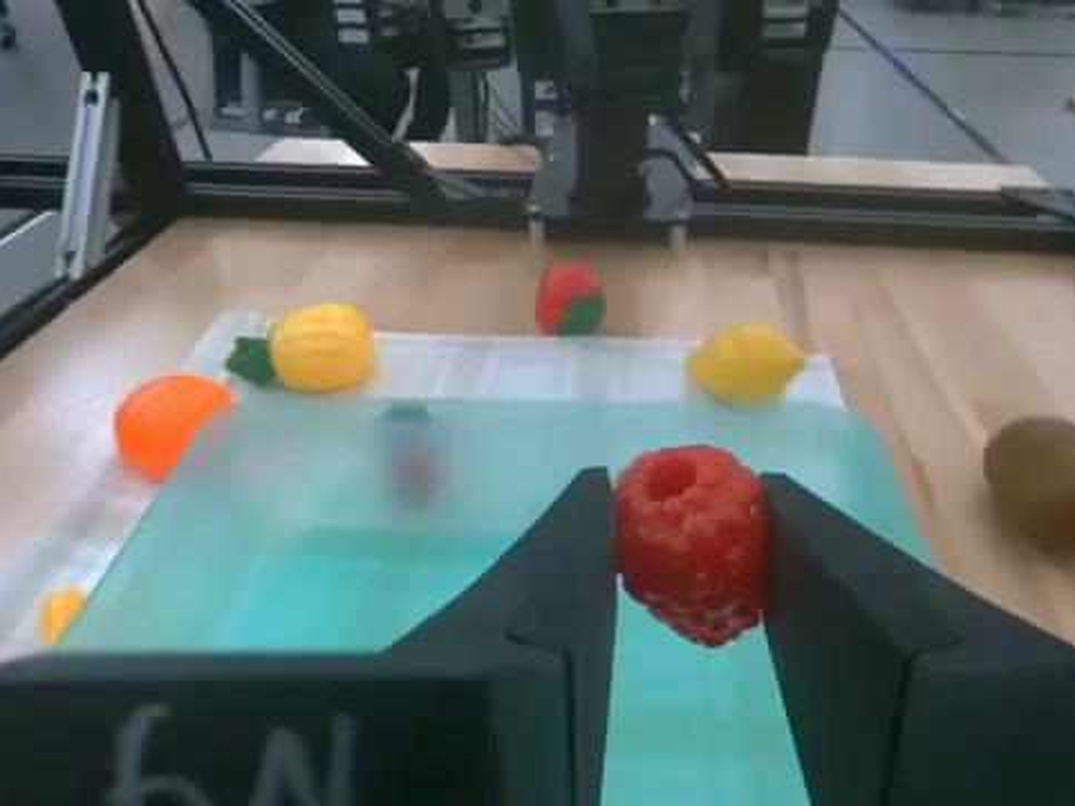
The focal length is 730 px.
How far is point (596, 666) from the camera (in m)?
0.08
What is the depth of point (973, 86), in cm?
403.3
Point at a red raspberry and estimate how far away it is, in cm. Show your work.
Position in the image: (690, 538)
Edge pixels: (692, 444), (692, 641)
Size in the image = 641 - 444 = 197 px
True size ≈ 2.7 cm
Depth = focal length × true size / size in the image = 730 × 2.7 / 197 = 10.0 cm
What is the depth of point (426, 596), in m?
0.30
